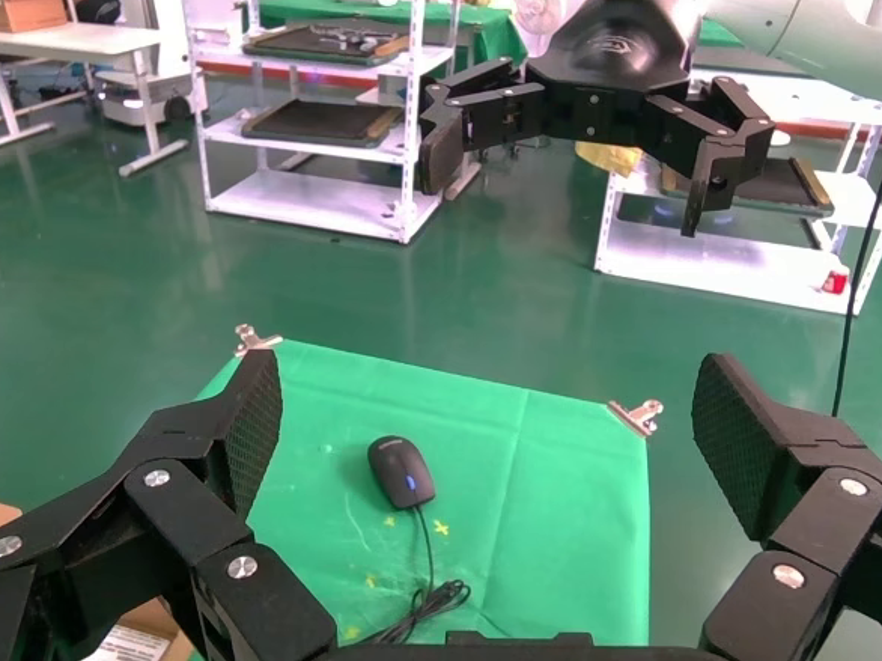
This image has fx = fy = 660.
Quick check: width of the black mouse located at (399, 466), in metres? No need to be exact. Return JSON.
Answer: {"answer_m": 0.06}
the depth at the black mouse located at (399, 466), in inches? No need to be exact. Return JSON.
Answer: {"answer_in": 29}
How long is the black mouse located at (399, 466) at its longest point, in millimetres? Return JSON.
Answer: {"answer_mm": 88}
